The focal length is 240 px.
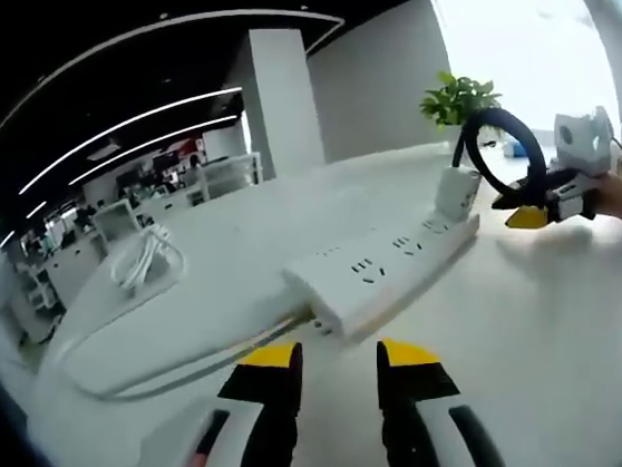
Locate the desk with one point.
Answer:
(546,332)

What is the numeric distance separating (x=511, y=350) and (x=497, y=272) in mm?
84

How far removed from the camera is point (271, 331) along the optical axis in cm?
16.0

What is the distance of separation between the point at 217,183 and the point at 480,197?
1.502 m

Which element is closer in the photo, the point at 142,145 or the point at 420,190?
the point at 420,190

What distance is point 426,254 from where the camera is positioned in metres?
0.170

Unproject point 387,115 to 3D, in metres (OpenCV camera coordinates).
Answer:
(0.896, -1.431, 2.481)

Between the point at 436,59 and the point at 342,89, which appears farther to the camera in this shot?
the point at 342,89

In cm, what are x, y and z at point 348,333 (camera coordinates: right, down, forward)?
(2.3, 6.4, 13.9)

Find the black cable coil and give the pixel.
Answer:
(503, 154)

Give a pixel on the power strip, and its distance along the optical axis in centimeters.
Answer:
[385,272], 15.8 centimeters

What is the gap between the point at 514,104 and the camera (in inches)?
47.72

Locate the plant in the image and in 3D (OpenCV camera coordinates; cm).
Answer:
[458,99], at (55.3, -51.6, 66.3)

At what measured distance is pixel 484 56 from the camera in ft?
3.998

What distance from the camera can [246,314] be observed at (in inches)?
7.13

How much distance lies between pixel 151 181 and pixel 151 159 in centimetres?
43.4

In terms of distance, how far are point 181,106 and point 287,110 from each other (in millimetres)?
3083

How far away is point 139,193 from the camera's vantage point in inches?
72.45

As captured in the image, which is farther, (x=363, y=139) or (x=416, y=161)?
(x=363, y=139)

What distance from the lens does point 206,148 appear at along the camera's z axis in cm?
450.1

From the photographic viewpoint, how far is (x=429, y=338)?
122 mm

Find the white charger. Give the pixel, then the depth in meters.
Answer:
(457, 191), 0.186 meters
